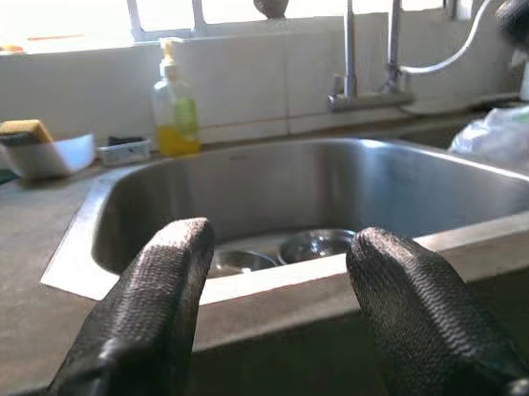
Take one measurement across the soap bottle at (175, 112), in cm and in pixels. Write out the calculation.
Actual span: about 18.5 cm
Edge pixels: (166, 39), (180, 154)
Span in the image = sqrt((180 - 166)^2 + (154 - 39)^2) = 116 px
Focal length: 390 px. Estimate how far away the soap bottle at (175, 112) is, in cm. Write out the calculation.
Depth = focal length * actual span / span in the image = 390 * 18.5 / 116 = 62.2 cm
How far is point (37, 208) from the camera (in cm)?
44.4
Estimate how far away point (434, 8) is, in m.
0.847
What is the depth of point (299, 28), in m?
0.776
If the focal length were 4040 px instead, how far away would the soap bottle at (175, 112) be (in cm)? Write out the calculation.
Depth = focal length * actual span / span in the image = 4040 * 18.5 / 116 = 644.3 cm
